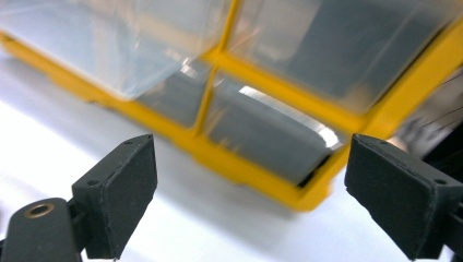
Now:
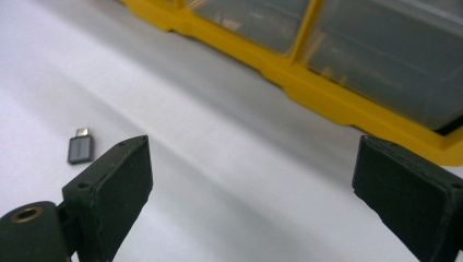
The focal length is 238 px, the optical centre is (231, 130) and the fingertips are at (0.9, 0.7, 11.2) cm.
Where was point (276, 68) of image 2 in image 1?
[185, 138]
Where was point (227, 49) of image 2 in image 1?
[145, 121]
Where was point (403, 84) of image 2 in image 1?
[277, 147]
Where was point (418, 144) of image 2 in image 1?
[287, 195]
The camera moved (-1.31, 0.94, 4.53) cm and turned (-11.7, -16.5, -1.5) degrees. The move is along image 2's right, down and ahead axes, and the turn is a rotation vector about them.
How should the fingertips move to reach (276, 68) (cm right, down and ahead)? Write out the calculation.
In image 1: (185, 138)
Lens distortion: small
With the camera's turn undone = (185, 138) rotated by (11.7, 16.5, 1.5) degrees = (255, 89)
Shift in x = 255 − 276 = -21 px
Pixels from centre = 255 − 231 = 24 px
Depth = (focal length × move right − pixels from centre × move ahead) / shift = (238 × (-1.31) − 24 × 4.53) / (-21) = (-311.78 − 108.72) / (-21) = -420.5 / (-21) = 20.0 cm
Right of the camera = (x − centre x) × depth / focal length = (276 − 231) × 20.0 / 238 = 3.8 cm
Down from the camera = (y − centre y) × depth / focal length = (68 − 130) × 20.0 / 238 = -5.2 cm
From the fingertips = (right, down, depth) − fingertips = (3.8, -5.2, 20.0) − (0.9, 0.7, 11.2) = (2.9, -5.9, 8.8) cm
If I closed now, would that point be between the fingertips? no
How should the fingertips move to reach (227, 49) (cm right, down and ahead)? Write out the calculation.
In image 1: (145, 121)
Lens distortion: small
With the camera's turn undone = (145, 121) rotated by (11.7, 16.5, 1.5) degrees = (217, 72)
Shift in y = 72 − 49 = 23 px
Pixels from centre = 72 − 130 = -58 px
Depth = (focal length × move down − pixels from centre × move ahead) / shift = (238 × 0.94 − (-58) × 4.53) / 23 = (223.72 − (-262.74)) / 23 = 486.46 / 23 = 21.2 cm
Right of the camera = (x − centre x) × depth / focal length = (227 − 231) × 21.2 / 238 = -0.4 cm
Down from the camera = (y − centre y) × depth / focal length = (49 − 130) × 21.2 / 238 = -7.2 cm
From the fingertips = (right, down, depth) − fingertips = (-0.4, -7.2, 21.2) − (0.9, 0.7, 11.2) = (-1.3, -7.9, 10.0) cm
If I closed now, would that point be between the fingertips? no
